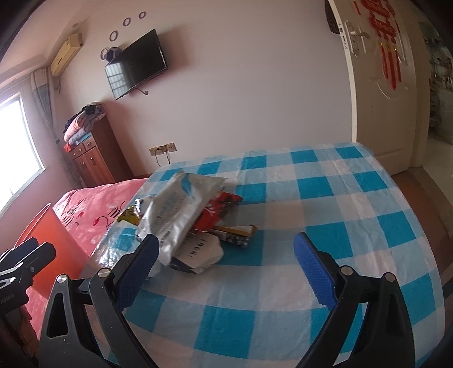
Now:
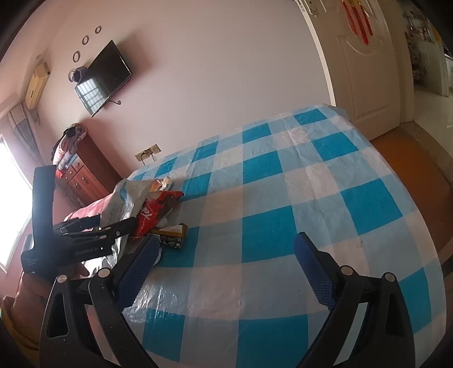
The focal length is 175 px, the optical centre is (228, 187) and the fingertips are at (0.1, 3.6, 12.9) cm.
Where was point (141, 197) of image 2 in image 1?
[210, 192]
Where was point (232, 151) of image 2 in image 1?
[284, 168]
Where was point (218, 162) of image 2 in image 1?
[271, 175]
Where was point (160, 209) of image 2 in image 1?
[220, 208]
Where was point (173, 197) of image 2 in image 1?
[232, 199]
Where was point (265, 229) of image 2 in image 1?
[326, 237]
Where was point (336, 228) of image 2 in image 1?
[375, 241]
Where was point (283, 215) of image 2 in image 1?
[338, 228]
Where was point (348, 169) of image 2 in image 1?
[381, 200]
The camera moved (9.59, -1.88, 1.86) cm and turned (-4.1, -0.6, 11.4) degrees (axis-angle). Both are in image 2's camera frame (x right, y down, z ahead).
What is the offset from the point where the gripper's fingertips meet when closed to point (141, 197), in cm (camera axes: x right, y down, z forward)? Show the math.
Same point in image 1: (210, 192)
Lens distortion: too large to triangulate
Depth ≈ 21.2 cm
Right of the camera ≈ -11.6 cm
Down from the camera ≈ 1.3 cm
Offset = (right, down, depth) - fingertips = (-11.6, 1.3, 21.2) - (0.1, 3.6, 12.9) = (-11.7, -2.3, 8.3) cm
Between the fingers? no
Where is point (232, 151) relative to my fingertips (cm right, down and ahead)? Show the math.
Same point in image 1: (284, 168)
Lens distortion: small
Corrected for the turn = (284, 168) rotated by (4.1, 0.6, -11.4) degrees = (281, 144)
Parallax in x = 281 - 232 = 49 px
Pixels from centre = 281 - 228 = 53 px
Depth = (focal length · move right - pixels from centre · move ahead) / parallax = (175 · 9.59 - 53 · 1.86) / 49 = (1678.25 - 98.58) / 49 = 1579.67 / 49 = 32.2 cm
Right of the camera ≈ 0.8 cm
Down from the camera ≈ -6.8 cm
Offset = (right, down, depth) - fingertips = (0.8, -6.8, 32.2) - (0.1, 3.6, 12.9) = (0.7, -10.4, 19.3) cm
Between the fingers? no
